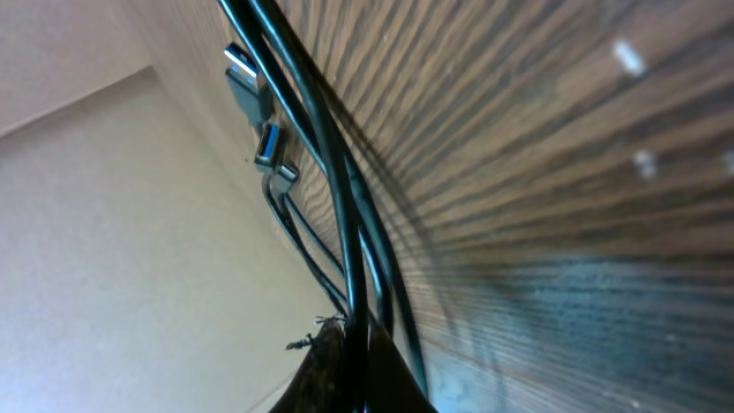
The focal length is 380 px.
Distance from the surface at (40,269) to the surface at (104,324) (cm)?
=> About 14.6 cm apart.
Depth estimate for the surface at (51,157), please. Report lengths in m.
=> That's 0.668 m.
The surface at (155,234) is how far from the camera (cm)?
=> It's about 69.4 cm away.
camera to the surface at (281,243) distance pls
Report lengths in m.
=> Estimated at 0.746 m.
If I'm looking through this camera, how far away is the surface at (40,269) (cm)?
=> Looks like 64.6 cm.
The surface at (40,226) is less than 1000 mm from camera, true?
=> Yes.
